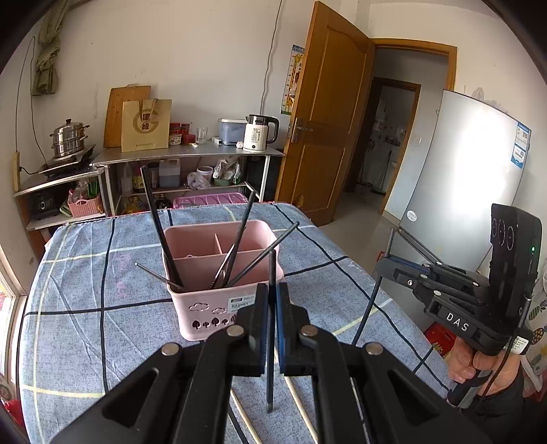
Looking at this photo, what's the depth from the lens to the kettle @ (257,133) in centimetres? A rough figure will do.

116

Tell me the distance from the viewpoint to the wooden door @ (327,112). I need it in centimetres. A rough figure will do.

132

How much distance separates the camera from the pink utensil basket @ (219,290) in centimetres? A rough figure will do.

23

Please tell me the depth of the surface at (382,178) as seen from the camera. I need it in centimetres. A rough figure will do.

357

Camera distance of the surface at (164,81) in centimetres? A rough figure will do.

103

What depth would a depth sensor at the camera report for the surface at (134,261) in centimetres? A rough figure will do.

37

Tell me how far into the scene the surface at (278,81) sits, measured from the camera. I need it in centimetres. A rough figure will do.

140

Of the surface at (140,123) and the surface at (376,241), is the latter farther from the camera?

yes

